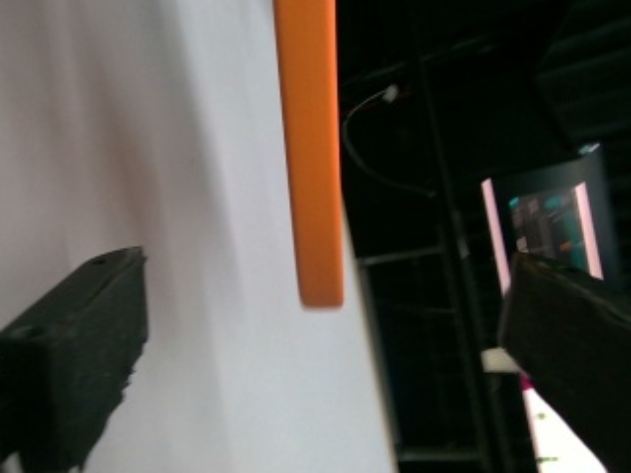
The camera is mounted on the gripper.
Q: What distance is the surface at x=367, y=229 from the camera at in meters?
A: 1.70 m.
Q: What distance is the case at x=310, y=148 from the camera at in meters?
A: 0.09 m.
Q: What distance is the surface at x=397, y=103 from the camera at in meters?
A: 1.51 m.
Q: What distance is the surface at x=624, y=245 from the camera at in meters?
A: 1.59 m.
